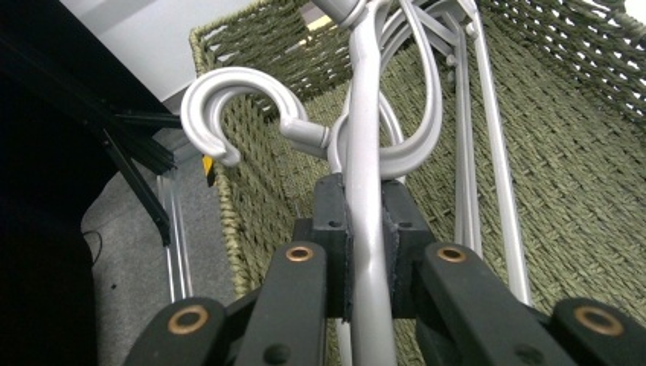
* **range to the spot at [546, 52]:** 10.7 inches
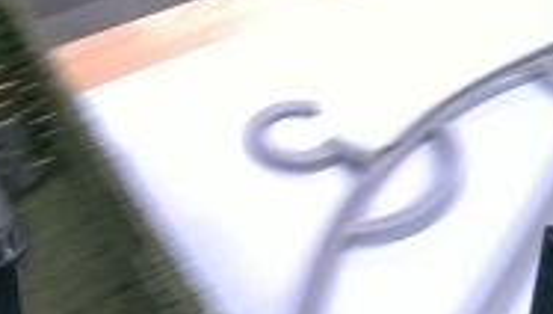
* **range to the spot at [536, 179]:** 15.8 inches
